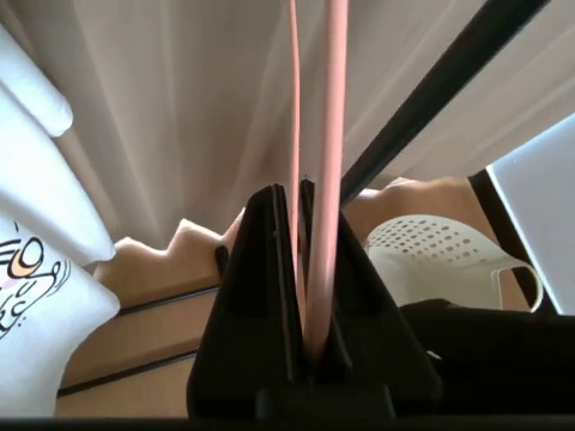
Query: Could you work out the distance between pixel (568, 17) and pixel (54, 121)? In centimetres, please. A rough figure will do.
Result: 80
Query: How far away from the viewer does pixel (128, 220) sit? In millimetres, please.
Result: 885
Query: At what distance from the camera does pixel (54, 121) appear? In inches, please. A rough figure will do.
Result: 16
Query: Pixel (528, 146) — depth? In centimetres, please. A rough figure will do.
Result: 137
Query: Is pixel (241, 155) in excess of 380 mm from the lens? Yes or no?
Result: Yes.
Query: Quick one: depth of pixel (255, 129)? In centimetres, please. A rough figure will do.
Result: 67
